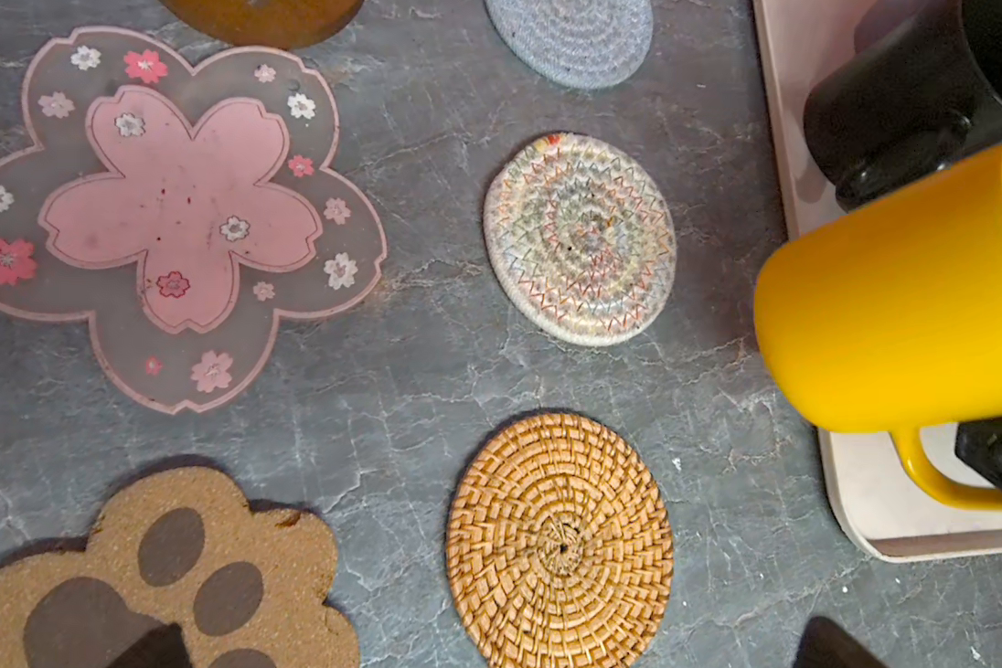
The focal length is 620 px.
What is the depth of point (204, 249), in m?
0.25
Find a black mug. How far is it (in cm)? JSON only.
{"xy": [930, 92], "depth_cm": 32.0}
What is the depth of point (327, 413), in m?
0.25
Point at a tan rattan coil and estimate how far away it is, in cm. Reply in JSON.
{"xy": [559, 554], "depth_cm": 26.7}
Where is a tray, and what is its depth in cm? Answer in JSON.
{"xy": [797, 8], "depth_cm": 41.7}
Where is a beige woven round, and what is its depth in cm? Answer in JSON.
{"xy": [578, 237], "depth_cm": 30.8}
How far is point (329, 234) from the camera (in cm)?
26.8
